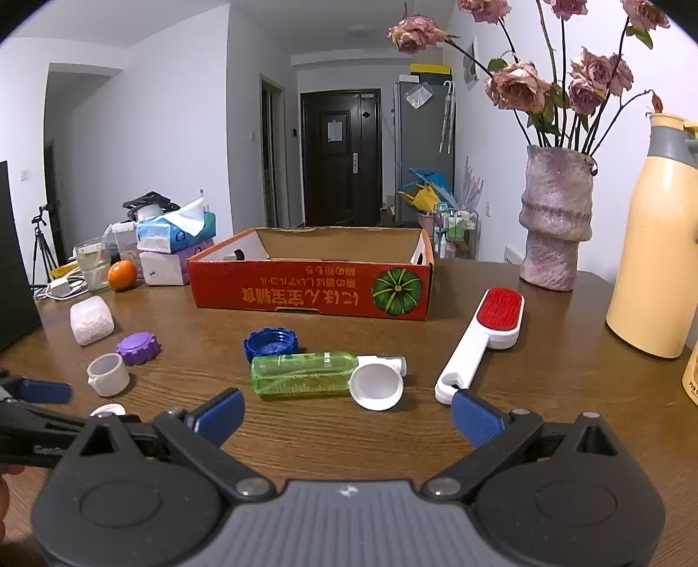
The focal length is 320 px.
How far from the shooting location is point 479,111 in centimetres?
169.8

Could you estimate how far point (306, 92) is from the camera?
12.798ft

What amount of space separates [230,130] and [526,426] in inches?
122.36

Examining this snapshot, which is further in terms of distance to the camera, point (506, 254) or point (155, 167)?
point (155, 167)

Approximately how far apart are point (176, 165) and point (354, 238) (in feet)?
9.205

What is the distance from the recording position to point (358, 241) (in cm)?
58.4

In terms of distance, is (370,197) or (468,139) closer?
(468,139)

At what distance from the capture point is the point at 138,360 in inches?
11.93

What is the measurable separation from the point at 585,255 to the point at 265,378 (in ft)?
2.888

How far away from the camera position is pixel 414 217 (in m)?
2.862

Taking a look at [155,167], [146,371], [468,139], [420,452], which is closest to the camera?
[420,452]

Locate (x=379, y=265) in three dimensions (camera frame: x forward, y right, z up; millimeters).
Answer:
(364, 32, 55)

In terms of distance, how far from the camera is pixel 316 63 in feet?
11.963

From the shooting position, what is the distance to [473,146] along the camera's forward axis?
6.389ft

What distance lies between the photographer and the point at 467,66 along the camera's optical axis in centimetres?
168.1

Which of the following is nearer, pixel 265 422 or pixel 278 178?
pixel 265 422

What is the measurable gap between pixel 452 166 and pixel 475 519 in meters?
3.146

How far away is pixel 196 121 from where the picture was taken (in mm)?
2299

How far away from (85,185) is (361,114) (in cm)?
378.2

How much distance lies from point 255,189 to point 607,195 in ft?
10.610

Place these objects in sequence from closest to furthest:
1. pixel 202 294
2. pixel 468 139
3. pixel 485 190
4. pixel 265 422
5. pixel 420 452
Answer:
pixel 420 452, pixel 265 422, pixel 202 294, pixel 485 190, pixel 468 139

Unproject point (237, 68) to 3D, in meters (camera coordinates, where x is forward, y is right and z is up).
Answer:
(2.259, -1.060, 2.312)

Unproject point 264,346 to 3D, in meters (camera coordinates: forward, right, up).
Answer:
(0.328, -0.090, -0.033)
